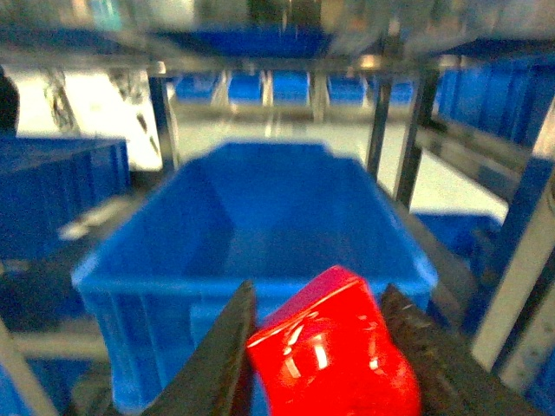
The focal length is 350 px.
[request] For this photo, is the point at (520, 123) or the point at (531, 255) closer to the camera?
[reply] the point at (531, 255)
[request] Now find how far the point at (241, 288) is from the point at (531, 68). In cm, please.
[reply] 82.5 centimetres
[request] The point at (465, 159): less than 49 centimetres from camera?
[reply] no
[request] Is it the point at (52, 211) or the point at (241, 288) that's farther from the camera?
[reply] the point at (52, 211)
